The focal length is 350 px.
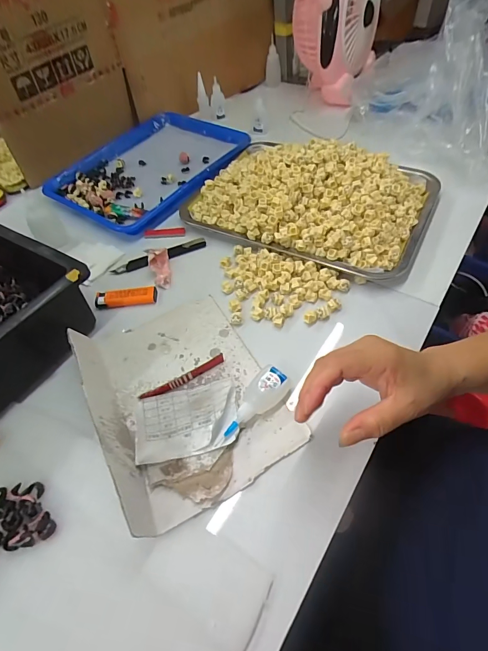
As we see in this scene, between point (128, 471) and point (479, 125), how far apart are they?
67.1cm

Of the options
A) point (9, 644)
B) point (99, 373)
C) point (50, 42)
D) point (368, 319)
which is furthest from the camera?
point (50, 42)

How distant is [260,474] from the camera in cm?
32.8

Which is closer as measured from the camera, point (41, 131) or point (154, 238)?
point (154, 238)

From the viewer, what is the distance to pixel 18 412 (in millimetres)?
391

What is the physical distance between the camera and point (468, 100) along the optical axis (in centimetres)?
52.3

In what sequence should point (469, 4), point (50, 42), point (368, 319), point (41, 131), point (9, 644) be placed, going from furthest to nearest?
point (41, 131), point (50, 42), point (469, 4), point (368, 319), point (9, 644)

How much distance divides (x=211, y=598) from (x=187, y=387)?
0.19 meters

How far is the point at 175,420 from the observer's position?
1.191 ft

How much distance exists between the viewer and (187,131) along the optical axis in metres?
0.74

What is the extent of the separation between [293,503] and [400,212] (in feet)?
1.31

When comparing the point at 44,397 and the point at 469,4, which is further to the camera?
the point at 469,4

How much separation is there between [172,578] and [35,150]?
715mm

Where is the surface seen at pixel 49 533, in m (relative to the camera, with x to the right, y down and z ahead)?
(-0.173, 0.185, 0.313)

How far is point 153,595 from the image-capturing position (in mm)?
284

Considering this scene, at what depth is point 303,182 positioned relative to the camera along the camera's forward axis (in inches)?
19.62

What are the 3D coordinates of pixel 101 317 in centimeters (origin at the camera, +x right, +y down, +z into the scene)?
(-18.9, -1.1, 46.7)

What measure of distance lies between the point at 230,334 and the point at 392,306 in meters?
0.20

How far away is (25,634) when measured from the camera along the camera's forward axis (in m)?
0.27

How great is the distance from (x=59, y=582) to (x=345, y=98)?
963mm

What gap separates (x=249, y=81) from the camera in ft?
2.91

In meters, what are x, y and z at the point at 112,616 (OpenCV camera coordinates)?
(-0.103, 0.229, 0.278)

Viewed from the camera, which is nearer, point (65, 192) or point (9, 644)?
point (9, 644)
